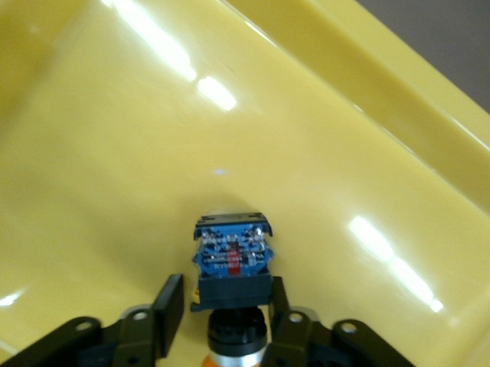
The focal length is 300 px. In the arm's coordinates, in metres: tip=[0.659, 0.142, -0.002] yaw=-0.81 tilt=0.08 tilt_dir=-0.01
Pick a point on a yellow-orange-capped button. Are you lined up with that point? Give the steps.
Yellow-orange-capped button: pixel (230, 259)
Going straight down, the gripper lands at: (227, 292)
Gap right in the picture ≈ 0.001 m
Gap up in the picture ≈ 0.029 m
Picture right, in the arm's axes = (cos(yaw), sin(yaw)) = (cos(-0.81), sin(-0.81)) = (0.689, -0.724)
Picture up, in the arm's axes = (-sin(yaw), cos(yaw)) = (0.724, 0.689)
Move = gap right × picture right + gap up × picture up = 0.001 × (0.689, -0.724) + 0.029 × (0.724, 0.689) = (0.022, 0.019) m
Goal = tip + move = (0.659, 0.142) + (0.022, 0.019) = (0.681, 0.161) m
Length of the move = √(0.022² + 0.019²) = 0.029 m
Lined up (within 0.02 m)? 0.029 ≥ 0.02, so no
